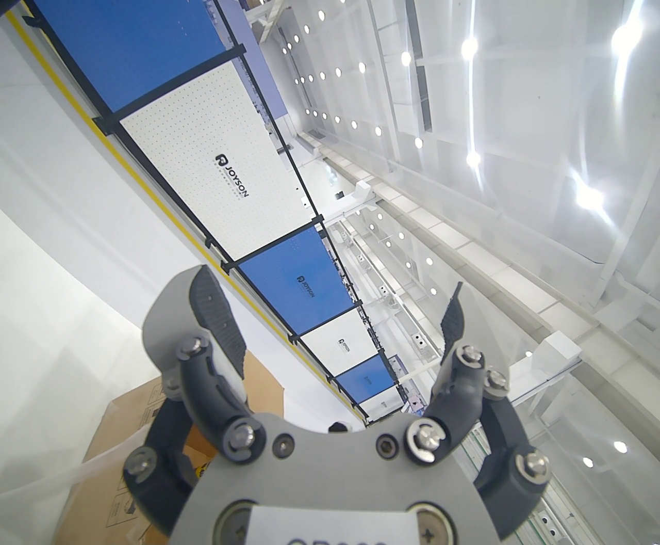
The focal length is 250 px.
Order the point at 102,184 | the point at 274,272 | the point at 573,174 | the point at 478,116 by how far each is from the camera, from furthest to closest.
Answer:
1. the point at 478,116
2. the point at 573,174
3. the point at 274,272
4. the point at 102,184

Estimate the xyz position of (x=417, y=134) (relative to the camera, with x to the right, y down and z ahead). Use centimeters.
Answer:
(365.0, -625.2, 1099.1)

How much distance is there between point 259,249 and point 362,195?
41.630 ft

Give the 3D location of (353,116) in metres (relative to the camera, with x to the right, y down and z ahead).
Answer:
(0.992, -9.200, 14.343)

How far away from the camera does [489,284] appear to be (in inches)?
367.21

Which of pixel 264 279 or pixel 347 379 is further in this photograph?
pixel 347 379

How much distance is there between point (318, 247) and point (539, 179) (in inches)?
329.94

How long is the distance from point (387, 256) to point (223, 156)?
12909mm

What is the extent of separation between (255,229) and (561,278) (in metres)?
10.031

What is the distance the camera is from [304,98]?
648.11 inches

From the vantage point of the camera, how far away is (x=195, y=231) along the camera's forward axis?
234.6 centimetres

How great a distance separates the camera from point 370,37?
406.28 inches

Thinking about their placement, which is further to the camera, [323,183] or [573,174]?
[323,183]

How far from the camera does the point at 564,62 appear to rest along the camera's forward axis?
204.19 inches

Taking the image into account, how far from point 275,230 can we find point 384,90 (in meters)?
12.284

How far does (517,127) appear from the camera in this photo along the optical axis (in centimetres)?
720.3

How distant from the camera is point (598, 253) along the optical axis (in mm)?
6740

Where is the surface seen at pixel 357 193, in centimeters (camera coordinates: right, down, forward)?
(122.8, -465.5, 1455.3)

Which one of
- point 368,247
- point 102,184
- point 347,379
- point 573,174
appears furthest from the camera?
point 368,247

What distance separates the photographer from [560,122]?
6065 mm

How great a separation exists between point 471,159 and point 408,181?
401.1cm

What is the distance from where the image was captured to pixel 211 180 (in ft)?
6.969

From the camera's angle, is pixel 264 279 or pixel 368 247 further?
pixel 368 247
